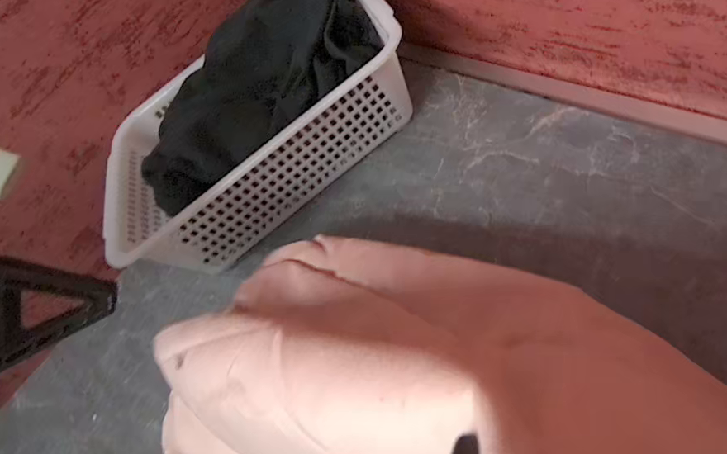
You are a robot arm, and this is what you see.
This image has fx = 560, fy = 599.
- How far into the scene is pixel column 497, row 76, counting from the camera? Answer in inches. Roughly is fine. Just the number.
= 23
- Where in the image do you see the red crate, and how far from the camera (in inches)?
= Red crate not visible.
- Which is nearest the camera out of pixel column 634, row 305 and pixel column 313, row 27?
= pixel column 634, row 305
